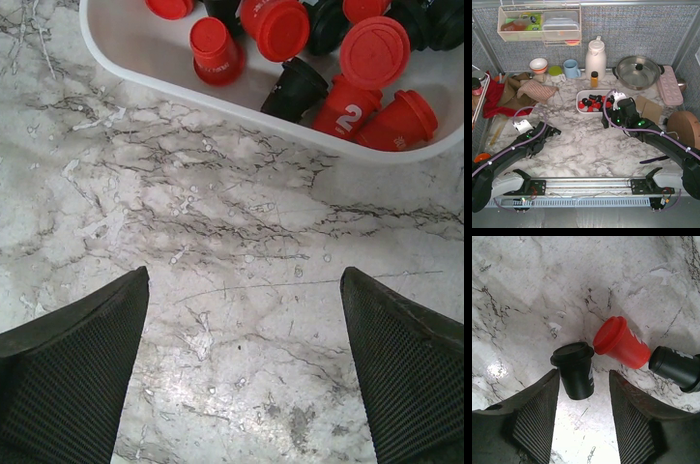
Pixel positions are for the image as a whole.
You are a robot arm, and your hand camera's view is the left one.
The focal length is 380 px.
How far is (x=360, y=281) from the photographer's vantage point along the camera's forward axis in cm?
12.5

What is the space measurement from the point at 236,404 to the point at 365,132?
0.205 meters

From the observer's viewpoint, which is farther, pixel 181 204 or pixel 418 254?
pixel 181 204

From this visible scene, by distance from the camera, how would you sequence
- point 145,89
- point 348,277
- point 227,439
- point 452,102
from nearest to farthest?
point 348,277, point 452,102, point 227,439, point 145,89

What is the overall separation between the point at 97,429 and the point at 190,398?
191 millimetres

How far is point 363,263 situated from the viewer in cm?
25.5

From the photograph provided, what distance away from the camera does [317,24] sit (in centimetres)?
23.5

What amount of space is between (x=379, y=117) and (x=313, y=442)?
22.1 cm

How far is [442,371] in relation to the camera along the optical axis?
7.1cm

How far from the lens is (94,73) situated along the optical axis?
0.307 m

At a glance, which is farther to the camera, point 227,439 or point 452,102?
point 227,439

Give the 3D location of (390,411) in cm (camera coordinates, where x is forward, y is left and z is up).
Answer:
(9.8, -4.2, -4.8)

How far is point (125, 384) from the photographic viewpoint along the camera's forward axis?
0.405 feet

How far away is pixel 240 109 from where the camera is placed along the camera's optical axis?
0.688 feet

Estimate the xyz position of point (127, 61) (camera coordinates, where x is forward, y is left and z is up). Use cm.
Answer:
(26.7, 7.2, 11.9)

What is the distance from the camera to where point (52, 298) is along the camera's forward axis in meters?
0.306

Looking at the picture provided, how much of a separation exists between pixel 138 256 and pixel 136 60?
0.477ft
